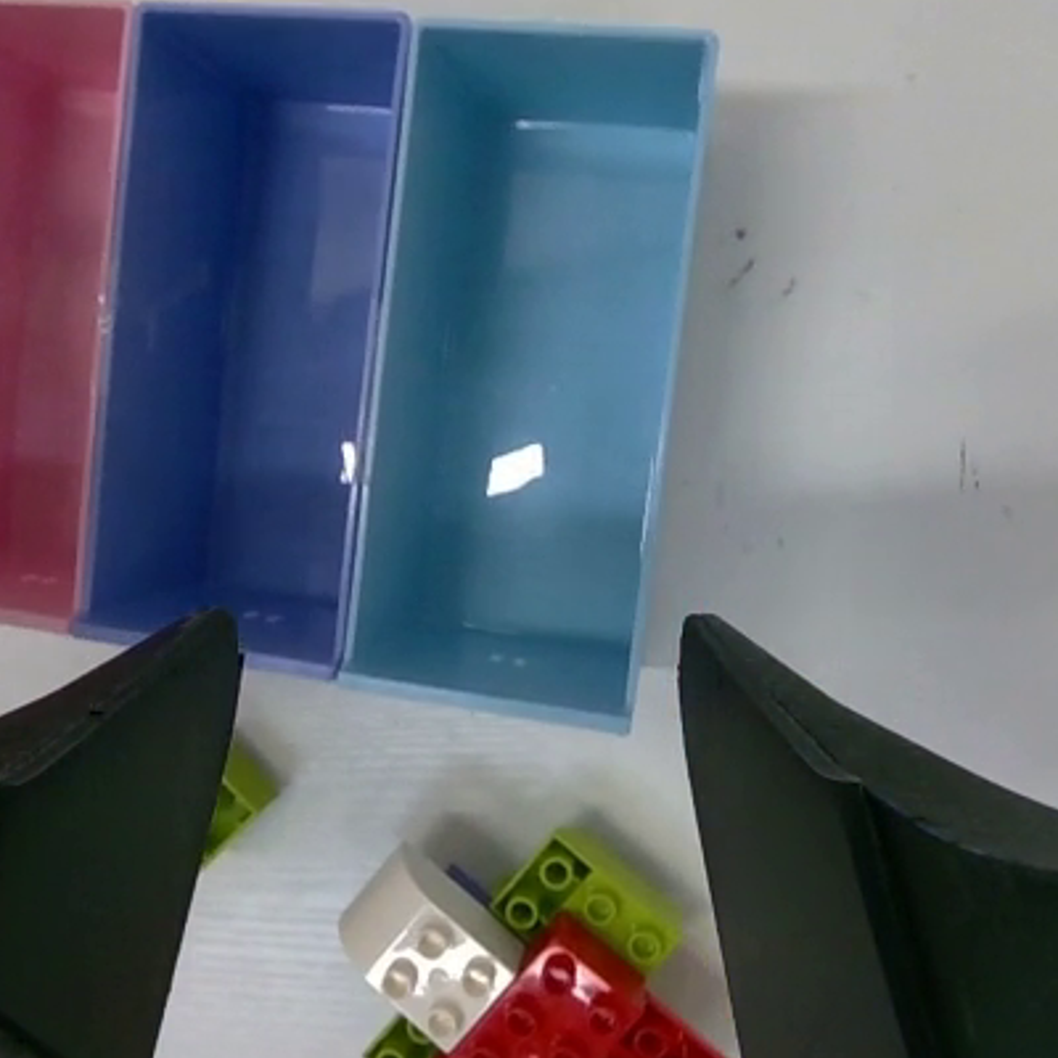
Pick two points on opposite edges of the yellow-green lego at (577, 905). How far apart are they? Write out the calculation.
Real size ≈ 4.5 cm
Edges: (529, 864), (651, 969)
Size in the image = √((651 - 529)² + (969 - 864)²) = 161 px
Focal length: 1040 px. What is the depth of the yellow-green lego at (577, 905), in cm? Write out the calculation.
Distance from the camera = focal length × real size / size in the image = 1040 × 4.5 / 161 = 29.1 cm
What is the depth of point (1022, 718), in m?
0.302
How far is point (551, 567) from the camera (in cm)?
32.2
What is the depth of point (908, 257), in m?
0.302
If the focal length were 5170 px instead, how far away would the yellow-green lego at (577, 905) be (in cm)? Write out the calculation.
Distance from the camera = focal length × real size / size in the image = 5170 × 4.5 / 161 = 144.5 cm
